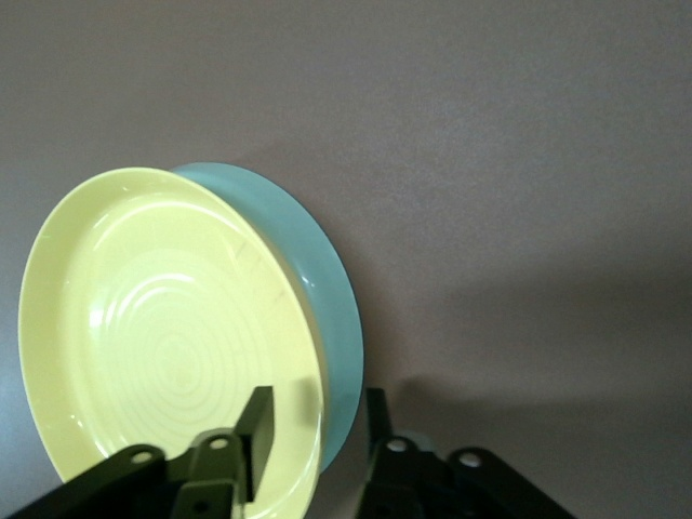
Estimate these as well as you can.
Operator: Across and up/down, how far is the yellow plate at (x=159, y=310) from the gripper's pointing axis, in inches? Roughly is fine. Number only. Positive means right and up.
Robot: -3, 1
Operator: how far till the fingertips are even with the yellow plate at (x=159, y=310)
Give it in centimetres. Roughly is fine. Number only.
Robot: 6
